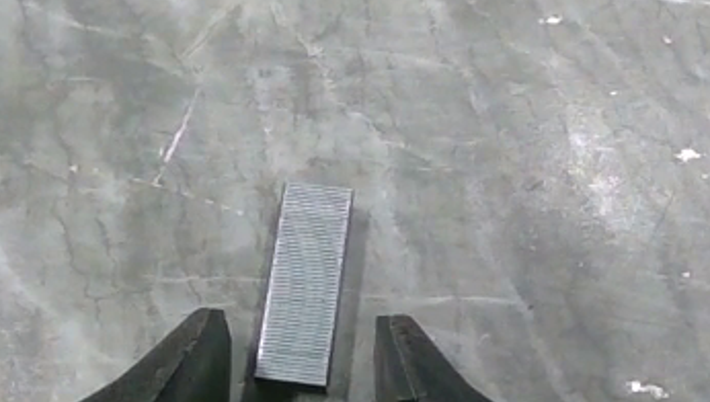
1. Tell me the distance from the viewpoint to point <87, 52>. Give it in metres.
0.177 metres
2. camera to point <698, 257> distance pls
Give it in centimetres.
16.2 centimetres
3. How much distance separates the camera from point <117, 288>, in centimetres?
15.7 centimetres
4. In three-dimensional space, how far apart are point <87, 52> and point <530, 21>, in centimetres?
8.9 centimetres
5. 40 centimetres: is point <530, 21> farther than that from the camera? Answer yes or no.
no
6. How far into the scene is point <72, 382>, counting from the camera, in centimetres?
15.0 centimetres
